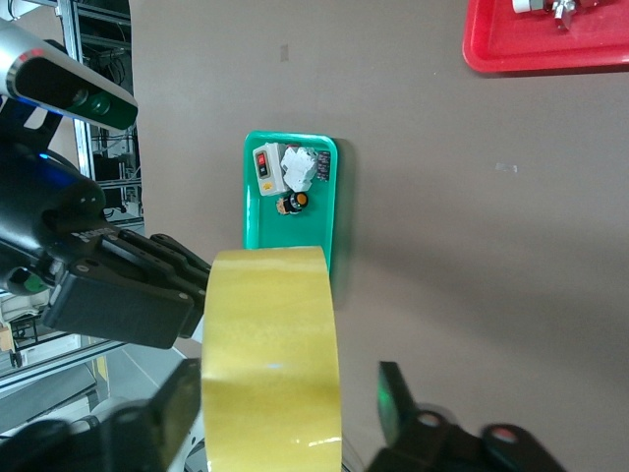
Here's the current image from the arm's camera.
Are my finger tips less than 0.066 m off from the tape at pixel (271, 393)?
Yes
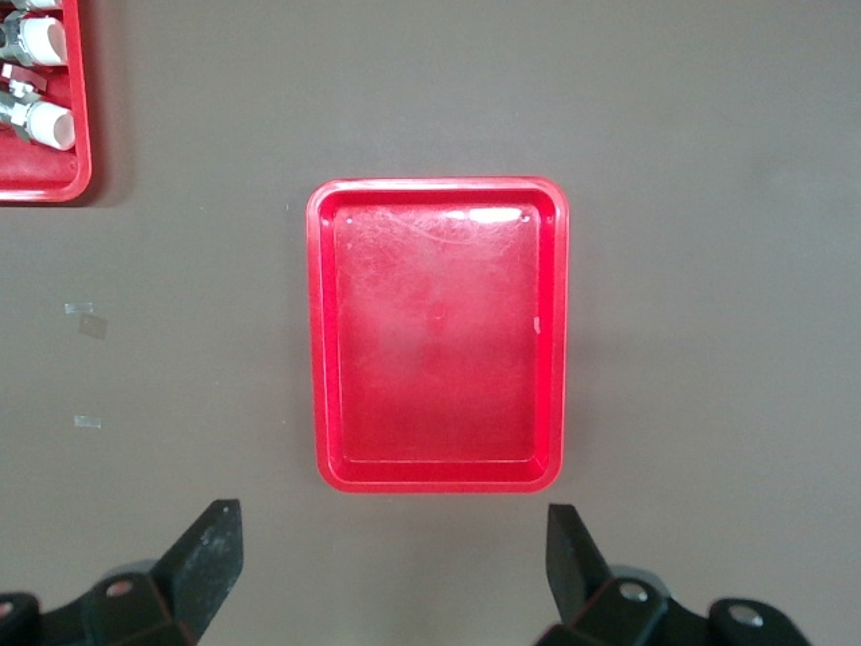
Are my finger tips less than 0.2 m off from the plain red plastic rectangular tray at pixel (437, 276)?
No
